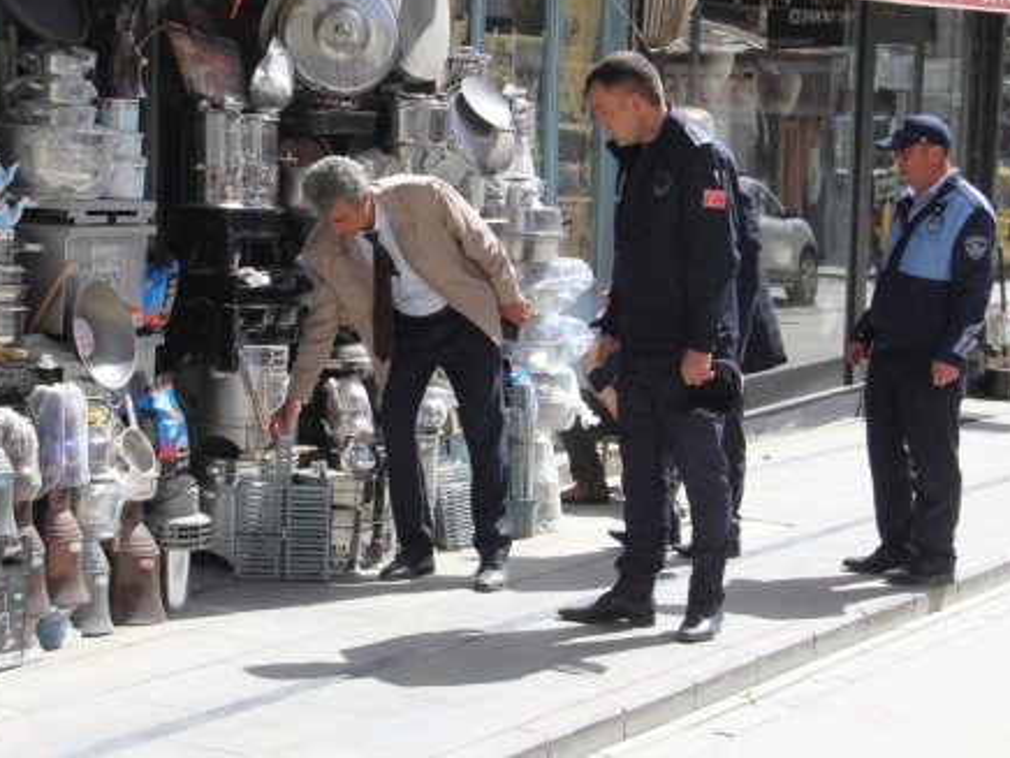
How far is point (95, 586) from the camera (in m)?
7.64
